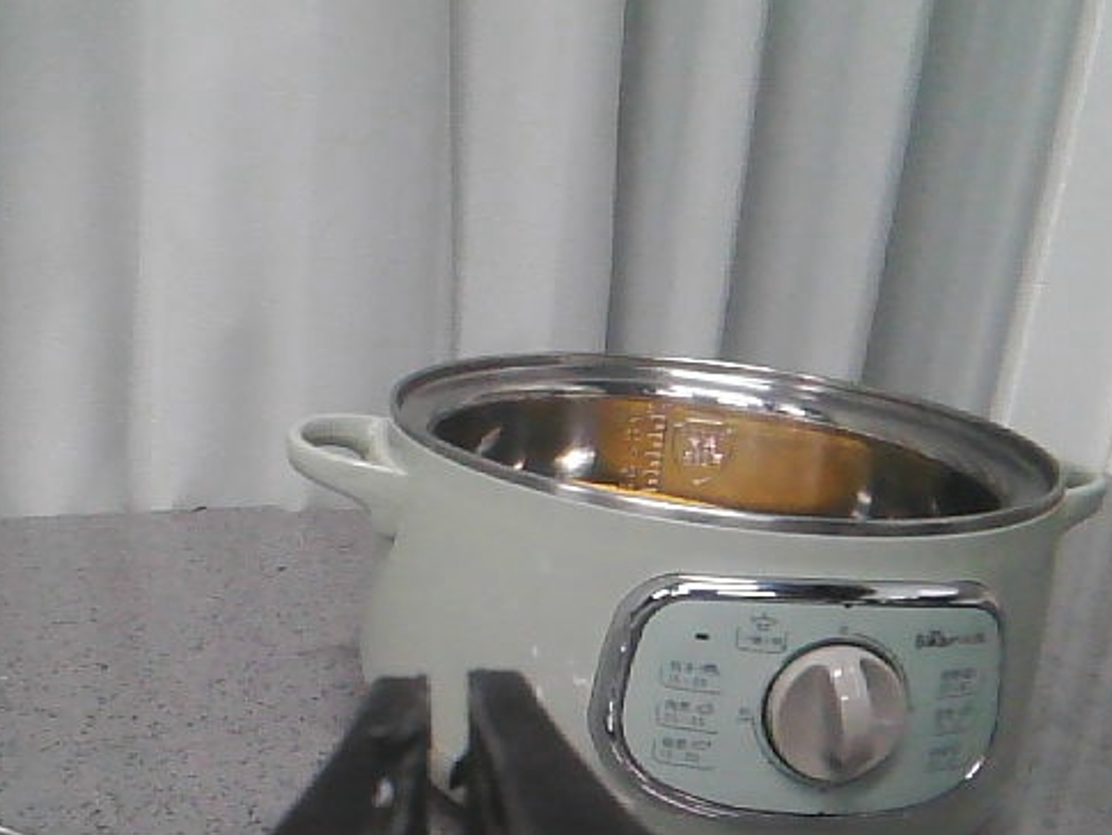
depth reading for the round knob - 31.4 cm
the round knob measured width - 4.0 cm
